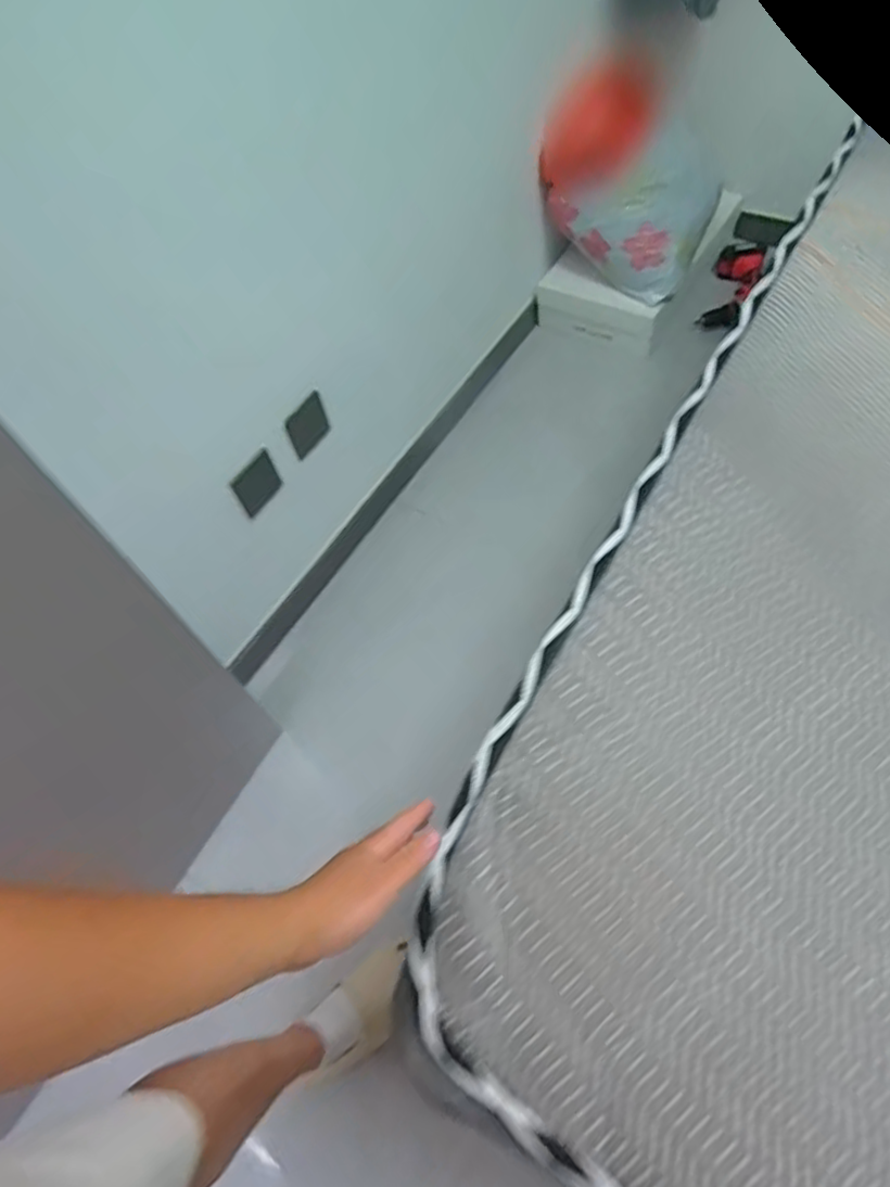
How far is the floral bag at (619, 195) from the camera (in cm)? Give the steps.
Opposite edges: (562, 95), (688, 270)
Actual size ≈ 41.2 cm
Size in pixels = √((688 − 562)² + (270 − 95)²) = 216 px
Focal length ≈ 710 px
Depth = focal length × actual size / size in pixels = 710 × 41.2 / 216 = 135.4 cm
